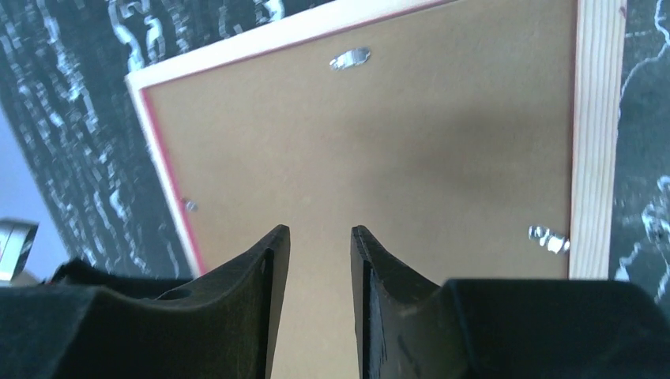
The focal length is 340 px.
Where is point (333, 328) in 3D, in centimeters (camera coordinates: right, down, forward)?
(-0.2, 11.5, 29.1)

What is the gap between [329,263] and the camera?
26.6 cm

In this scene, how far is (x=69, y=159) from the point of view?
1.509 ft

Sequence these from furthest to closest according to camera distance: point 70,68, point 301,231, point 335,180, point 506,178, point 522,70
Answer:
point 70,68 → point 301,231 → point 335,180 → point 506,178 → point 522,70

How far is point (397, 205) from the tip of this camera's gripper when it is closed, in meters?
0.08

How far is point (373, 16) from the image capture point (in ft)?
0.60

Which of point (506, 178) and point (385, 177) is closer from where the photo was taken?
point (506, 178)

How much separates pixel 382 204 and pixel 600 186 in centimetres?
11.4

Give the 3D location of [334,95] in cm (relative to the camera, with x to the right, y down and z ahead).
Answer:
(-0.1, -6.1, 21.4)

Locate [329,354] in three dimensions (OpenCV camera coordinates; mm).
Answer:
(-5, 144, 305)

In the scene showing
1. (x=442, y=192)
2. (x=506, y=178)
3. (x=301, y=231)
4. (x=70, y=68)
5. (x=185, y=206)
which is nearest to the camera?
(x=506, y=178)

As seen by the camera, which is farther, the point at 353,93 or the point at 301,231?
the point at 301,231

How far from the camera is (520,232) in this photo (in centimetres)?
18.4

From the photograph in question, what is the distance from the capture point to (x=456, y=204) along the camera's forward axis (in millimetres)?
197

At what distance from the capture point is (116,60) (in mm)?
325

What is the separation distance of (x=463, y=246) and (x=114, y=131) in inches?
14.69

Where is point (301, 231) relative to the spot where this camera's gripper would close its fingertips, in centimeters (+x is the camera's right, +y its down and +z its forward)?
(-1.9, 1.3, 12.2)

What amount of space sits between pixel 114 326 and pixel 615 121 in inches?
7.41

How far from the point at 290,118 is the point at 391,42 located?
0.09m

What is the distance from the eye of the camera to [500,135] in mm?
173

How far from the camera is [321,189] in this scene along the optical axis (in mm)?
246

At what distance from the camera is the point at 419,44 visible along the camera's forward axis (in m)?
0.18

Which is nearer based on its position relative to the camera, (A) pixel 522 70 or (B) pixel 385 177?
(A) pixel 522 70

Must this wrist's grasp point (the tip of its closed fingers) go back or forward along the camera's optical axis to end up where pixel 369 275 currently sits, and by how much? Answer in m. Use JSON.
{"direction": "back", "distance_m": 0.058}

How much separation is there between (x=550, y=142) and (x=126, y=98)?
36.4cm

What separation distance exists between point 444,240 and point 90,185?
0.47 metres

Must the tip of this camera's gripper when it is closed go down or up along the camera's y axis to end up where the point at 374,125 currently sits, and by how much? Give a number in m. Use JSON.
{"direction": "up", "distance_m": 0.059}
